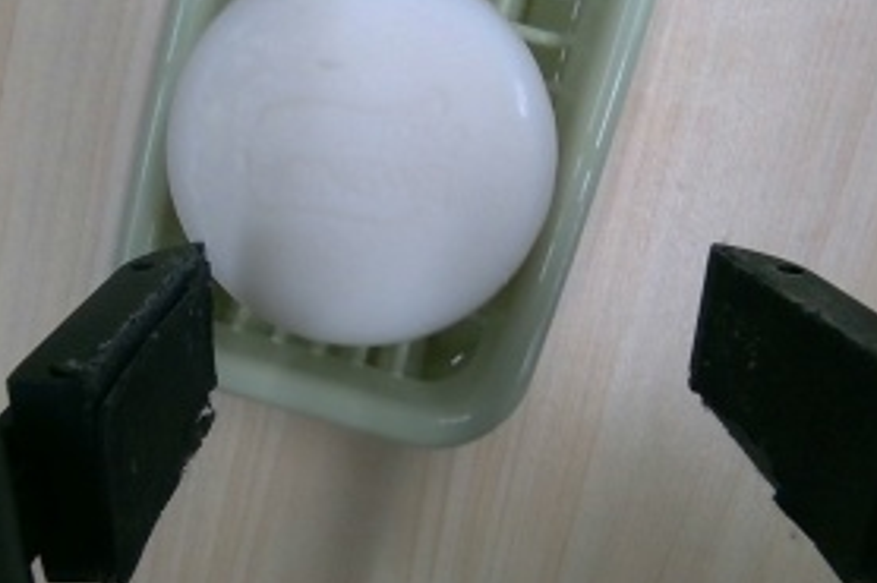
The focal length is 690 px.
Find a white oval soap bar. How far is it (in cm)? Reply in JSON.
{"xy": [364, 130], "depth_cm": 10.7}
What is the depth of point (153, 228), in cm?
13.5
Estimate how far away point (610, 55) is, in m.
0.123
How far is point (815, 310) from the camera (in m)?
0.076
